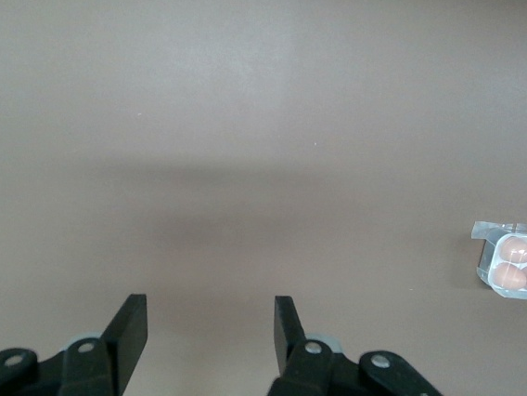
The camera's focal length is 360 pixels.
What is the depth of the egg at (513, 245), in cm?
60.5
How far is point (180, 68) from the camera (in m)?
0.538
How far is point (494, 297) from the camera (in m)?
0.636
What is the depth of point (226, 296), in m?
0.619
